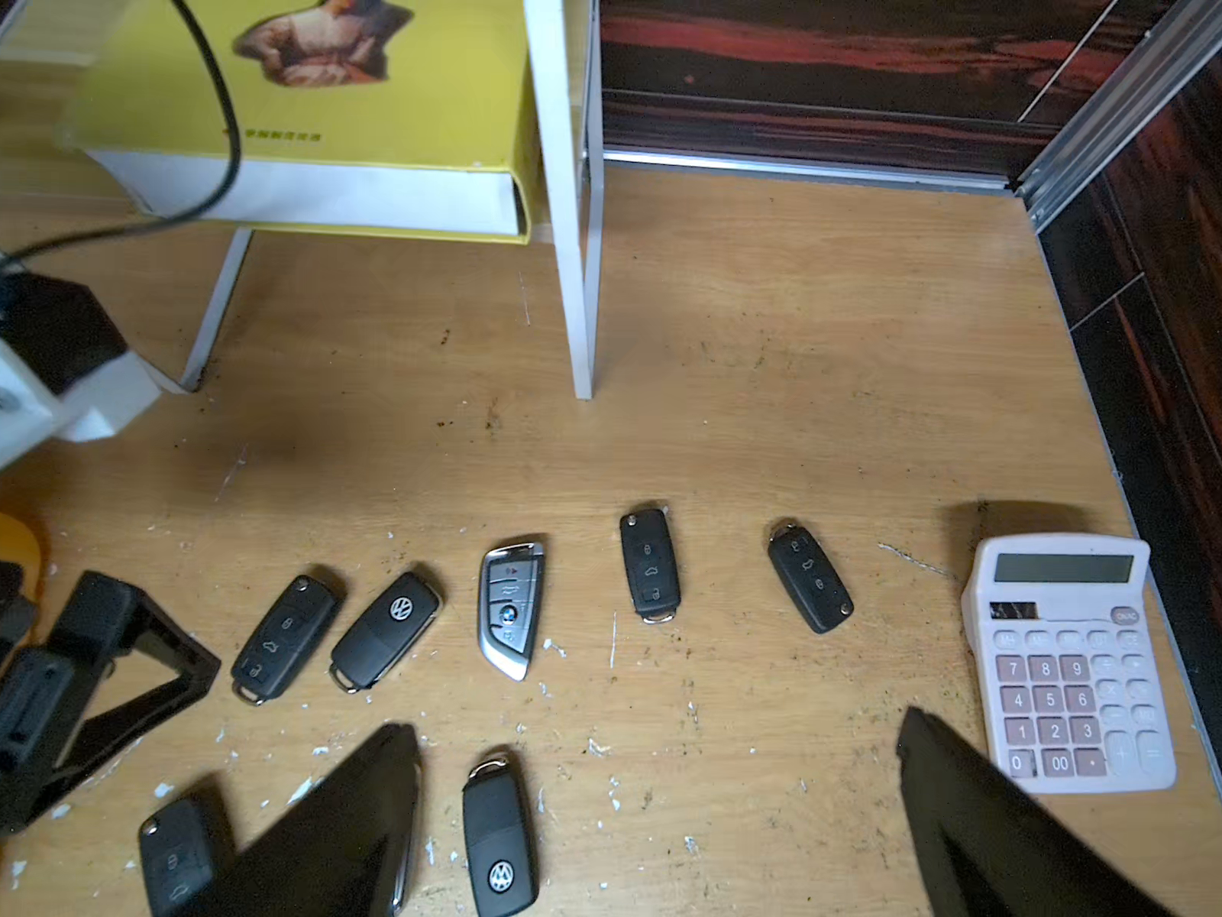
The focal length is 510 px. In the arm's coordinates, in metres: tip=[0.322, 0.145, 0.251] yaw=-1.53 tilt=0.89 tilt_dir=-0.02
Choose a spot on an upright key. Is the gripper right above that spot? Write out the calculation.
Upright key: at (650, 566)
Spot straight below the gripper: (619, 714)
Error right in the picture ≈ 0.017 m
Error up in the picture ≈ 0.082 m
Picture right, in the arm's axes = (cos(yaw), sin(yaw)) = (cos(-1.53), sin(-1.53)) = (0.041, -0.999)
Picture up, in the arm's axes = (-sin(yaw), cos(yaw)) = (0.999, 0.041)
Move = error right × picture right + error up × picture up = 0.017 × (0.041, -0.999) + 0.082 × (0.999, 0.041) = (0.083, -0.014) m
Target = tip + move = (0.322, 0.145) + (0.083, -0.014) = (0.405, 0.131) m
Distance to move = √(0.083² + (-0.014)²) = 0.084 m
Lined up (within 0.02 m)? 0.084 ≥ 0.02, so no
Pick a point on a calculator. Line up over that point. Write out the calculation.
Calculator: at (1068, 659)
Spot straight below the gripper: (619, 714)
Error right in the picture ≈ 0.281 m
Error up in the picture ≈ 0.031 m
Picture right, in the arm's axes = (cos(yaw), sin(yaw)) = (cos(-1.53), sin(-1.53)) = (0.041, -0.999)
Picture up, in the arm's axes = (-sin(yaw), cos(yaw)) = (0.999, 0.041)
Move = error right × picture right + error up × picture up = 0.281 × (0.041, -0.999) + 0.031 × (0.999, 0.041) = (0.042, -0.279) m
Target = tip + move = (0.322, 0.145) + (0.042, -0.279) = (0.364, -0.134) m
Distance to move = √(0.042² + (-0.279)²) = 0.282 m
Lined up to begin with (within 0.02 m)? 0.282 ≥ 0.02, so no
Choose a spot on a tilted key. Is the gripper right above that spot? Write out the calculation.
Tilted key: at (808, 575)
Spot straight below the gripper: (619, 714)
Error right in the picture ≈ 0.123 m
Error up in the picture ≈ 0.079 m
Picture right, in the arm's axes = (cos(yaw), sin(yaw)) = (cos(-1.53), sin(-1.53)) = (0.041, -0.999)
Picture up, in the arm's axes = (-sin(yaw), cos(yaw)) = (0.999, 0.041)
Move = error right × picture right + error up × picture up = 0.123 × (0.041, -0.999) + 0.079 × (0.999, 0.041) = (0.084, -0.120) m
Target = tip + move = (0.322, 0.145) + (0.084, -0.120) = (0.406, 0.025) m
Distance to move = √(0.084² + (-0.120)²) = 0.146 m
Lined up (within 0.02 m)? 0.146 ≥ 0.02, so no
